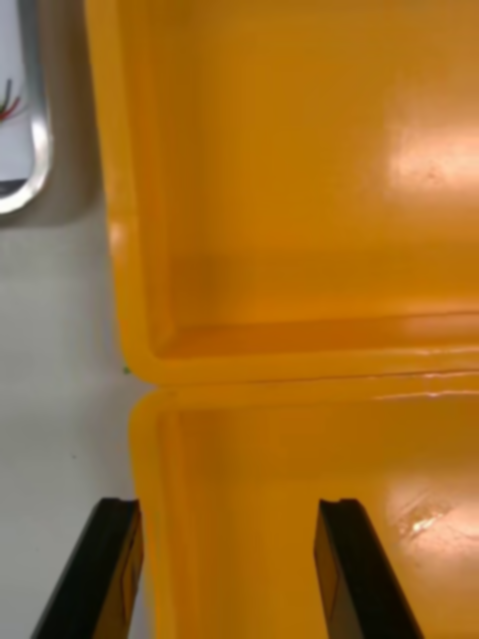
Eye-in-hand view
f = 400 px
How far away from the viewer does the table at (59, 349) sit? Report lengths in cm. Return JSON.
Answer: {"estimate_cm": 27.8}
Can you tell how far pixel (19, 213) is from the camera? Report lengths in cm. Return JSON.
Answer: {"estimate_cm": 26.7}
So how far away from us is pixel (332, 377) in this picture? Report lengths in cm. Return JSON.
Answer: {"estimate_cm": 21.3}
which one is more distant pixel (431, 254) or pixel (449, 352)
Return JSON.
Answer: {"estimate": "pixel (431, 254)"}
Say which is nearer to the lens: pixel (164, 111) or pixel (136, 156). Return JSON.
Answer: {"estimate": "pixel (136, 156)"}
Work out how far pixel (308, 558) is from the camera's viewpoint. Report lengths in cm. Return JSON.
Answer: {"estimate_cm": 30.4}
